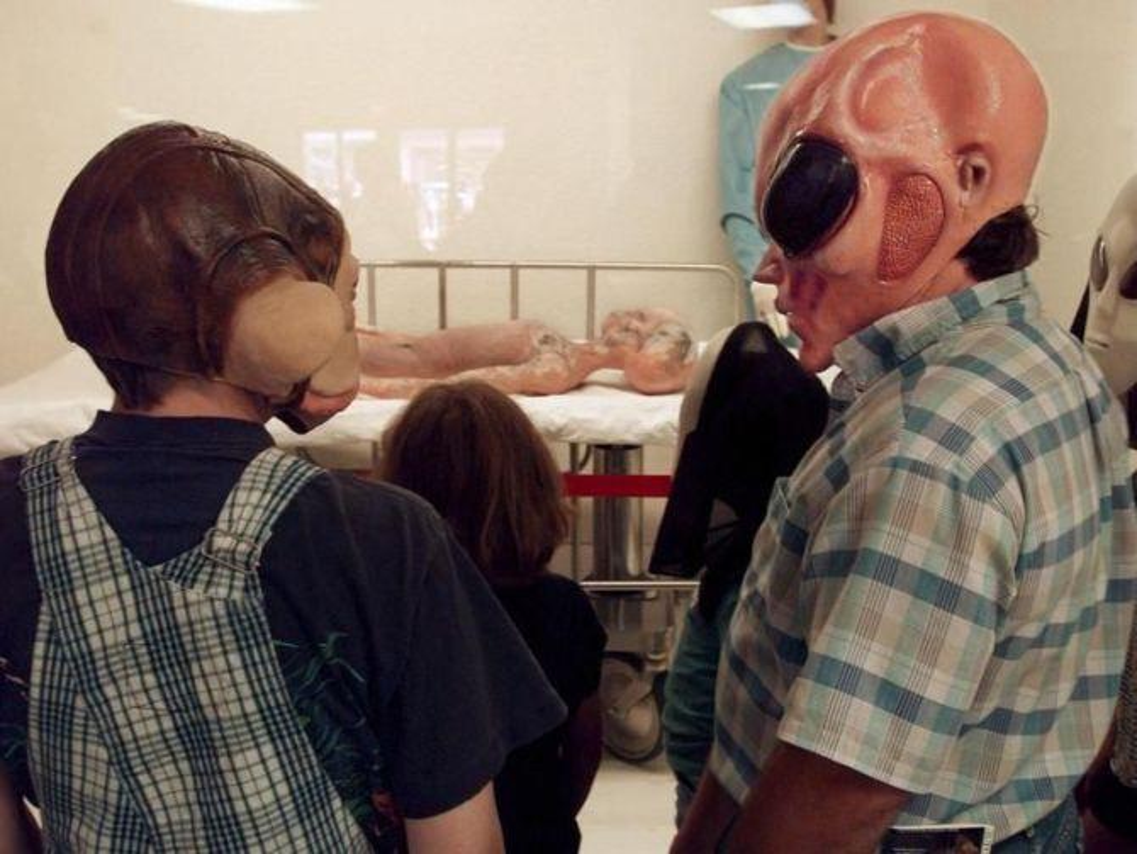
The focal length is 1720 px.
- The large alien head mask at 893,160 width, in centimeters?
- Around 24.4 cm, I'd say.
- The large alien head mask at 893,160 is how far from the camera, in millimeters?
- It's roughly 1761 mm from the lens.
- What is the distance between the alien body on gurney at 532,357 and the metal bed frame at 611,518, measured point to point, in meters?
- Close to 0.370 m.
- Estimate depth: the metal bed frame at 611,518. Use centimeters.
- 345.1 cm.
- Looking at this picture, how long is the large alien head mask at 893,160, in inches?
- 14.0 in or so.
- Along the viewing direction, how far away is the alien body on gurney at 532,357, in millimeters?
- Its depth is about 3511 mm.
